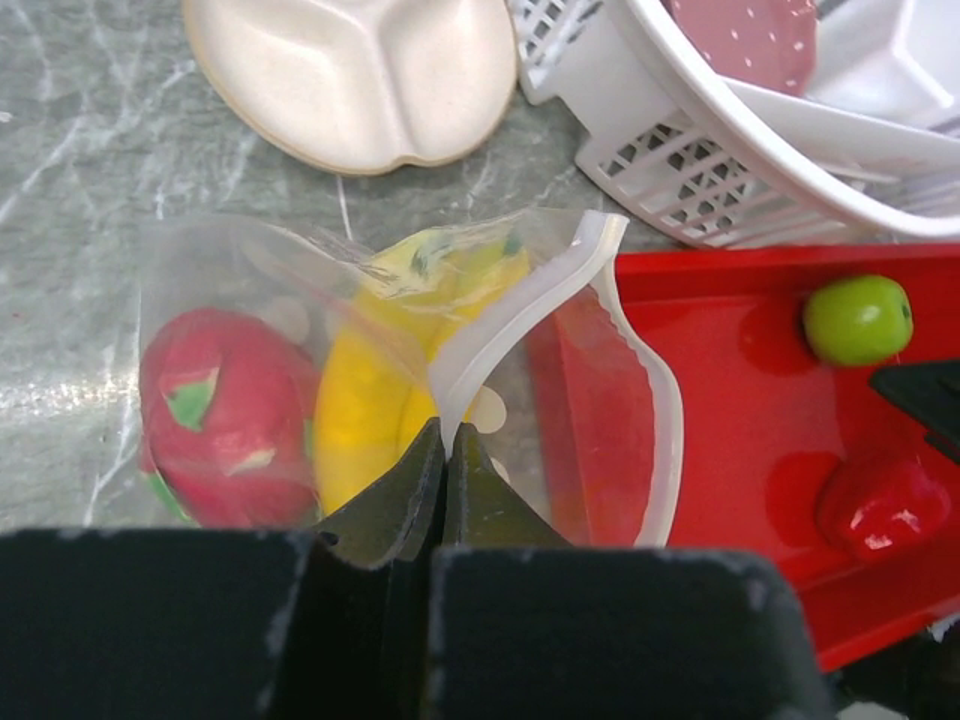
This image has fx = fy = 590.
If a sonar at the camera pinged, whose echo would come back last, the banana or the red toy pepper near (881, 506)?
The red toy pepper

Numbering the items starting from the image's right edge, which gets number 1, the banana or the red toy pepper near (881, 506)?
The red toy pepper

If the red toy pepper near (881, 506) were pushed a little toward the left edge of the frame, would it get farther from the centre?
No

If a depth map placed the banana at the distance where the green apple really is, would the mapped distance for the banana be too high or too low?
Too high

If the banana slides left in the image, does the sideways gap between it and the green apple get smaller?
No

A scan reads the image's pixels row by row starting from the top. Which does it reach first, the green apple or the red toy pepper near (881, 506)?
The green apple

